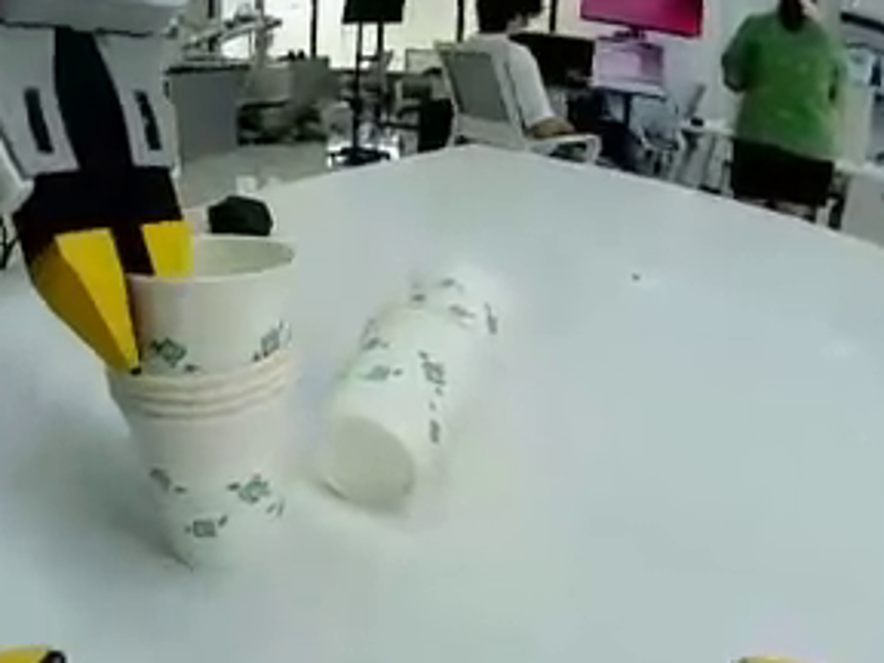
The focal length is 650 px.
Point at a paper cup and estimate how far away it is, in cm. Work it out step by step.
Pixel: (216, 317)
Edges: (133, 305), (286, 305)
Apparent size = 286 − 133 = 153 px
True size ≈ 5.2 cm
Depth = focal length × true size / apparent size = 650 × 5.2 / 153 = 22.1 cm
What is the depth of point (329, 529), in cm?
28.7
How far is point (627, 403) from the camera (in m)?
0.40
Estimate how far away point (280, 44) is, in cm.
538.1
